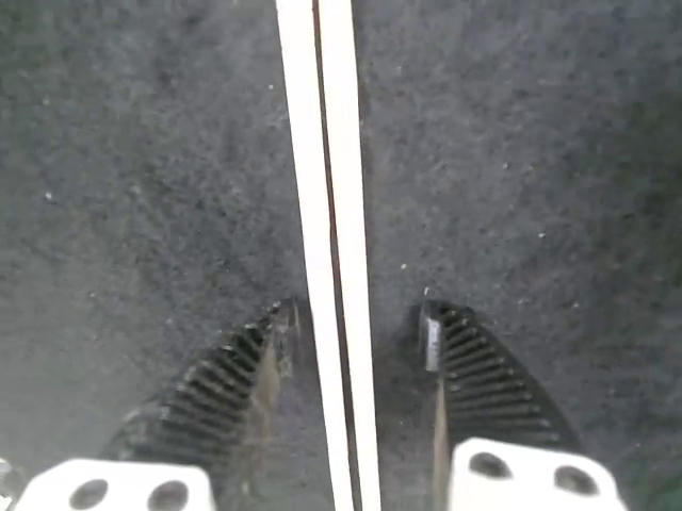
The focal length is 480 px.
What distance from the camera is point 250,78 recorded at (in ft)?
0.297

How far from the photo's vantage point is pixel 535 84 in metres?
0.086

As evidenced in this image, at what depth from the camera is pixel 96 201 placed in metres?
0.109

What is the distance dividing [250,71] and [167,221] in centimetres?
4.0

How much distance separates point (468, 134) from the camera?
92 millimetres

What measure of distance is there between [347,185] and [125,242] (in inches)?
2.18

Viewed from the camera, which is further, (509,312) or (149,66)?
(509,312)

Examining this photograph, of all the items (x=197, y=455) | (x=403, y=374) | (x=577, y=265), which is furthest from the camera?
(x=403, y=374)

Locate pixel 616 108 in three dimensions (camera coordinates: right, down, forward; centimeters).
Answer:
(5.0, -2.5, 8.6)

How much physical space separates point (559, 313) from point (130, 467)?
93 mm

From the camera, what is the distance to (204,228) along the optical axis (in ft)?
0.360

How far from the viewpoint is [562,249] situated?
0.103 metres

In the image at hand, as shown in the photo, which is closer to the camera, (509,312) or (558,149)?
(558,149)

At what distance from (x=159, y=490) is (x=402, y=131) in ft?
0.241

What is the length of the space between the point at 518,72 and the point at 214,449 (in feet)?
0.276

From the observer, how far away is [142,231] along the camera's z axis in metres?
0.112

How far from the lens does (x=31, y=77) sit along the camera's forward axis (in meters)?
0.095

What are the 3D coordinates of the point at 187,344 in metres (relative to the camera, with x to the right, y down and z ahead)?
(-0.040, 0.026, 0.132)

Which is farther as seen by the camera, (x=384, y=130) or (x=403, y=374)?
(x=403, y=374)

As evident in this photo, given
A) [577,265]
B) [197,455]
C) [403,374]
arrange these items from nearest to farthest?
1. [197,455]
2. [577,265]
3. [403,374]

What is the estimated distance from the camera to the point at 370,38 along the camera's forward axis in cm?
8.4

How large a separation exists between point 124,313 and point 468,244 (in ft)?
0.292

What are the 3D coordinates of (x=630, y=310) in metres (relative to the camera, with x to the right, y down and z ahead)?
(0.066, 0.014, 0.109)
